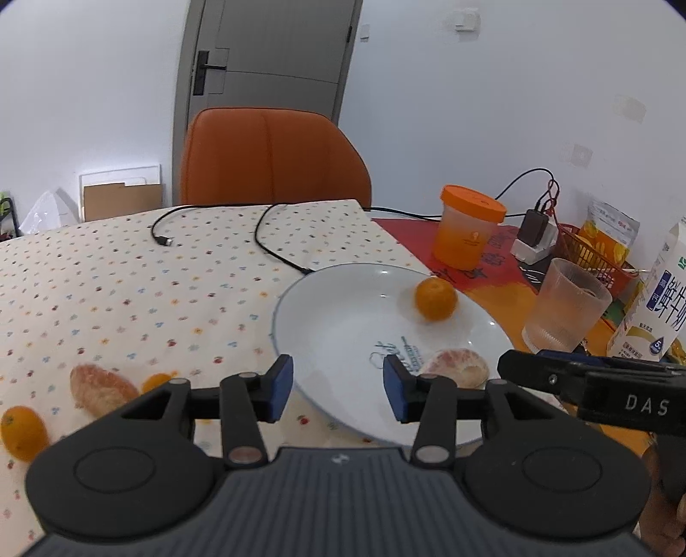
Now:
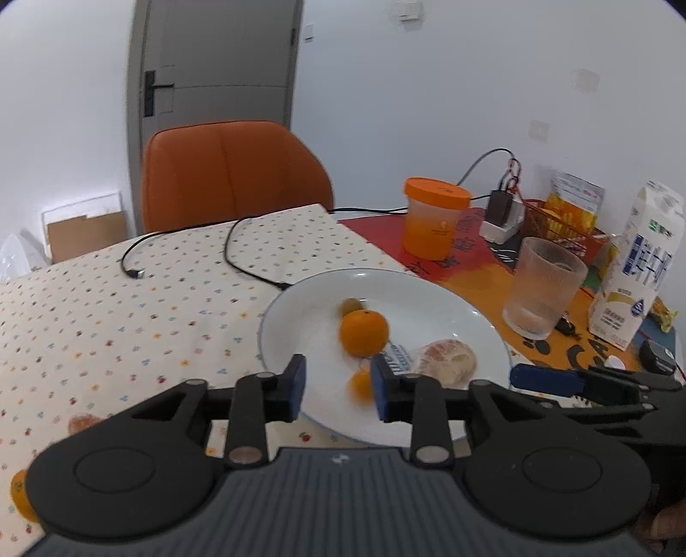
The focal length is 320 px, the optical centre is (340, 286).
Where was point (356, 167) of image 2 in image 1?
[398, 171]
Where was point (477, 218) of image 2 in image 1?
[511, 236]
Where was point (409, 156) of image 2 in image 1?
[452, 167]
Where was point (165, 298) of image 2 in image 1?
[189, 268]
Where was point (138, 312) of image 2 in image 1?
[160, 277]
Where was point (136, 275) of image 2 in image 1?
[164, 242]
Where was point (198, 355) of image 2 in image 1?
[212, 326]
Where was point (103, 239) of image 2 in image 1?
[138, 206]
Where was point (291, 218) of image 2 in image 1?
[326, 210]
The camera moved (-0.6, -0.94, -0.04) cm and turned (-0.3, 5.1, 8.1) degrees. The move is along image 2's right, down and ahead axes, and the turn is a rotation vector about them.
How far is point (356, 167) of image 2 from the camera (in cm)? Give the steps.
Same point in image 1: (398, 171)
Lens distortion: small
With the camera's turn undone = (398, 171) rotated by (0.3, -5.1, -8.1) degrees = (352, 165)
Parallax in x = 352 - 356 = -4 px, too small to triangulate
Depth by eye ≈ 126.6 cm
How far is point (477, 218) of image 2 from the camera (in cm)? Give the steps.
Same point in image 1: (511, 236)
Lens distortion: too large to triangulate
Depth by eye ≈ 69.9 cm
